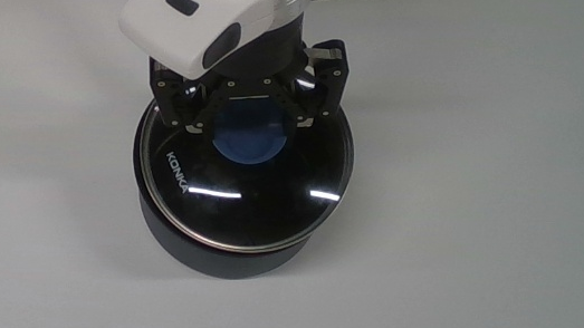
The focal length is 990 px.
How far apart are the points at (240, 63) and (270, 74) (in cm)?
2.4
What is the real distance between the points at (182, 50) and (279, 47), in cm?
8.8
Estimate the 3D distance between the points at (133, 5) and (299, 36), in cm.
12.3
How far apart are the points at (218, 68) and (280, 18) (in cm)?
6.8
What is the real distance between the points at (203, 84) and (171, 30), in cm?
12.3
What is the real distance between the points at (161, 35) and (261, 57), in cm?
8.5
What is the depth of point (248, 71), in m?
0.647
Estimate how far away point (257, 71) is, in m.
0.647
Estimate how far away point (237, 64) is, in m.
0.642
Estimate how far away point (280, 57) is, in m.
0.643
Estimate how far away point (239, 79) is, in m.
0.655
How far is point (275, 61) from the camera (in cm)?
64.5
